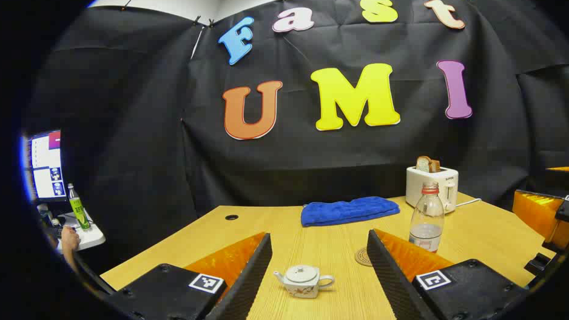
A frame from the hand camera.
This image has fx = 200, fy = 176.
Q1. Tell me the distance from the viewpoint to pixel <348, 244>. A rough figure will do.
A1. approximately 17 inches

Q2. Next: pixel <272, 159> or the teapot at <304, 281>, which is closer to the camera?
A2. the teapot at <304, 281>

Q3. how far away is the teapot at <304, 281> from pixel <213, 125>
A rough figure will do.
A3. approximately 33 inches

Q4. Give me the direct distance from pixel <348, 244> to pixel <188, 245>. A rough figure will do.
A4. approximately 17 inches

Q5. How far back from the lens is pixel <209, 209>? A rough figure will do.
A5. approximately 36 inches

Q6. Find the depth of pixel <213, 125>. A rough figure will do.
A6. approximately 35 inches

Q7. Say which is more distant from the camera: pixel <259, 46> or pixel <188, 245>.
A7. pixel <259, 46>

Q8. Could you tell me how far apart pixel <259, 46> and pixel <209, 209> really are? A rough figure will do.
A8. approximately 38 inches

